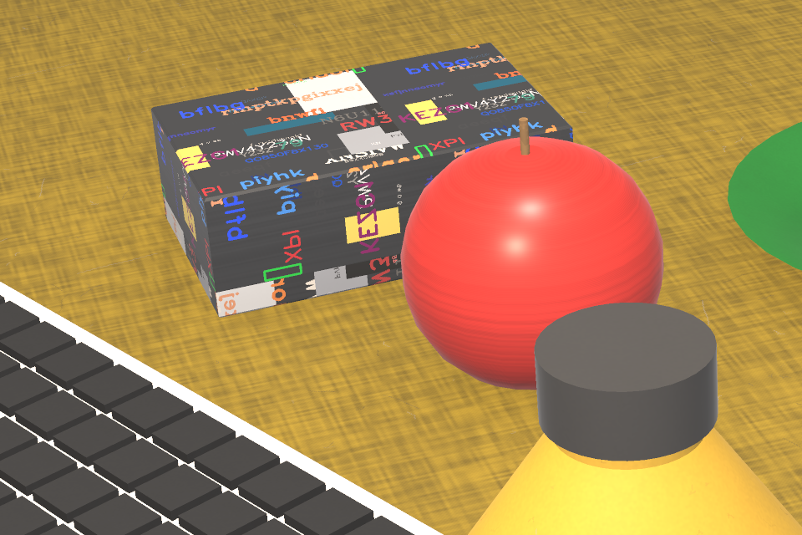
The camera sees the box at (327, 169) at a depth of 0.734 metres.
Judging by eye, the spot at (407, 526) is 0.607 metres from the camera.
The estimated depth of the spot at (556, 219) from the camera is 0.650 metres.
As the crow flies, the spot at (161, 512) to the box at (327, 169) is 0.152 metres.
Of the spot at (538, 520) and the spot at (161, 512), the more remote from the camera is the spot at (161, 512).
The straight-line distance between the spot at (676, 220) and the spot at (263, 142) is 0.134 metres.
The spot at (556, 219) and the spot at (158, 493) sit about 0.128 metres from each other.
